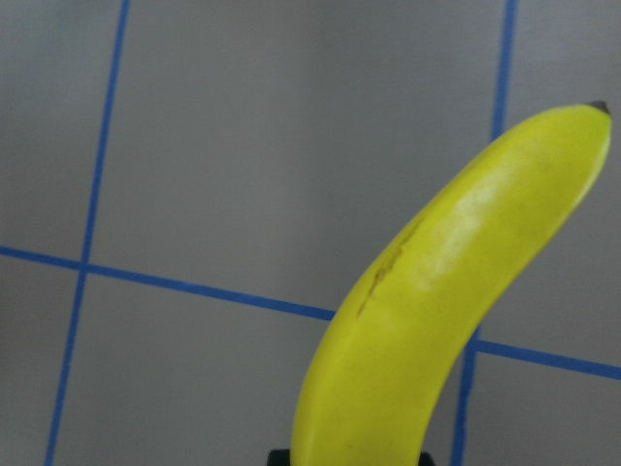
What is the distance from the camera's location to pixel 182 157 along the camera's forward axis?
0.462m

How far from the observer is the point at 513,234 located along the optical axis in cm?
10.9

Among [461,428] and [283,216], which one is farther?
[283,216]

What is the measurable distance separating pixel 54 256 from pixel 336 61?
36.6cm

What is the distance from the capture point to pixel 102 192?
1.586 ft

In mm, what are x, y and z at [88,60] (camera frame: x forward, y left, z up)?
(505, 251, 193)

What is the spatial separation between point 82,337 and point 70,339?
0.017m

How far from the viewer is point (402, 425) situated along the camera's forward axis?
0.106m

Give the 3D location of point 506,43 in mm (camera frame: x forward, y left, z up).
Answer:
(377, -166, 159)

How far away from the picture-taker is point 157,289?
1.492 feet

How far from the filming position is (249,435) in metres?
0.415

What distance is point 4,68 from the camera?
541 millimetres

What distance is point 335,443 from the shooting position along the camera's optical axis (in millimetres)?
105

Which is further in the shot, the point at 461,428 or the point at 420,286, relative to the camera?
the point at 461,428

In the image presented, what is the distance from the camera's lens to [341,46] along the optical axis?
0.425 metres

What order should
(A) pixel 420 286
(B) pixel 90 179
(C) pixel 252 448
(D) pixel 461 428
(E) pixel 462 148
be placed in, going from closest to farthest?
(A) pixel 420 286, (D) pixel 461 428, (E) pixel 462 148, (C) pixel 252 448, (B) pixel 90 179

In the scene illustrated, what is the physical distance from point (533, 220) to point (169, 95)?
1.443ft

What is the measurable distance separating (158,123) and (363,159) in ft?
0.734

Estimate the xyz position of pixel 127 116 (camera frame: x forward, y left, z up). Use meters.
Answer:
(0.485, 0.198, 0.125)

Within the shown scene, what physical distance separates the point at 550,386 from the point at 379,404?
1.034 feet

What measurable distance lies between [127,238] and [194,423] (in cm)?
19.9

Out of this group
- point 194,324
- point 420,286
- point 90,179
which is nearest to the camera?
point 420,286

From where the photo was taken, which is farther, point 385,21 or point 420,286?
point 385,21
